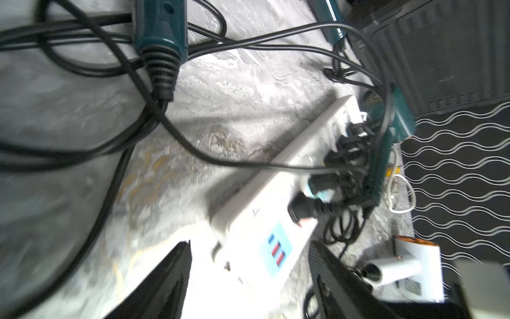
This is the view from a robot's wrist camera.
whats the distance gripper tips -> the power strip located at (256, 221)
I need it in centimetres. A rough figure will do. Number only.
5

